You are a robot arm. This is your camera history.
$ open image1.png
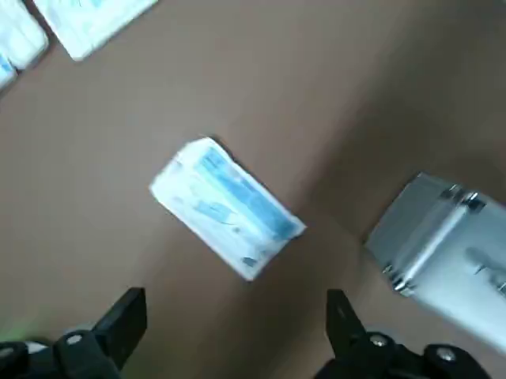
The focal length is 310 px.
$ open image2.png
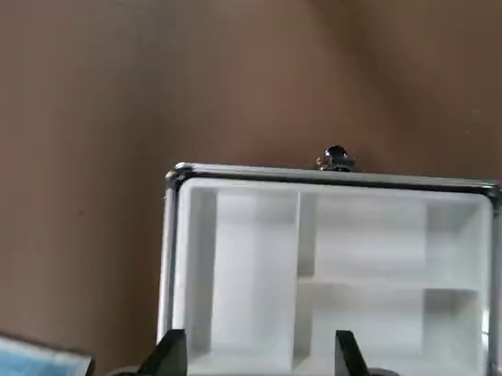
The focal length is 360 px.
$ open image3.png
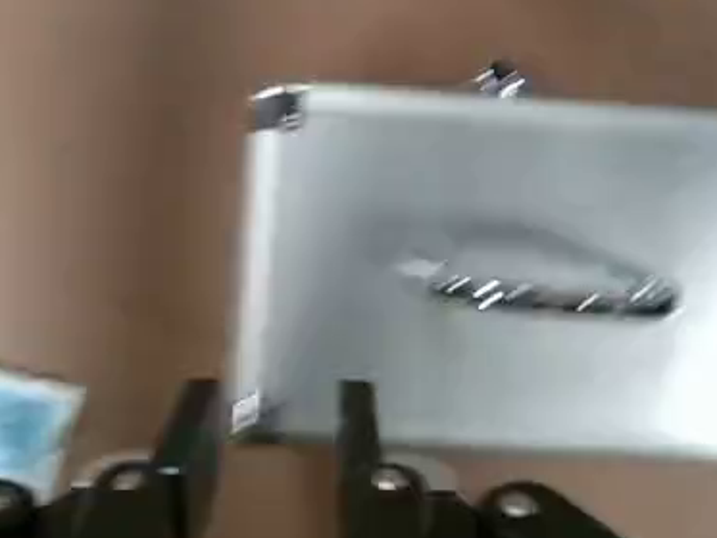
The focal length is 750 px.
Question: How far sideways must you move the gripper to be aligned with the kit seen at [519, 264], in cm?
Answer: 9.9 centimetres to the right

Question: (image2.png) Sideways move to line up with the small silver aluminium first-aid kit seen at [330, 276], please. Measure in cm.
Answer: 4.6 centimetres to the right

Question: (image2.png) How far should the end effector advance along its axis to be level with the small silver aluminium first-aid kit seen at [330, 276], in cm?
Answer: ~13.3 centimetres

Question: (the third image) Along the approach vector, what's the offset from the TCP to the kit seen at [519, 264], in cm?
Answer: ~19.9 centimetres

